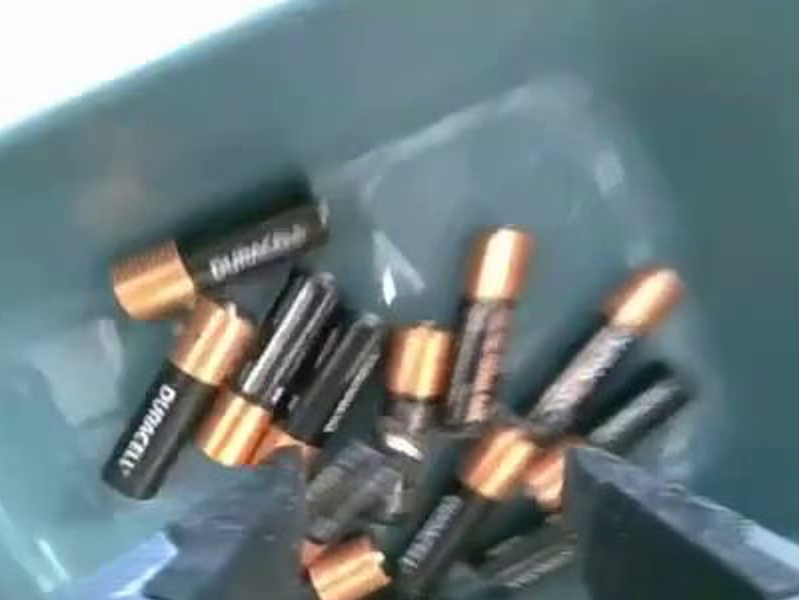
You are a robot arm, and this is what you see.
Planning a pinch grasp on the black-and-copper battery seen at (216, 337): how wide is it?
around 0.6 in
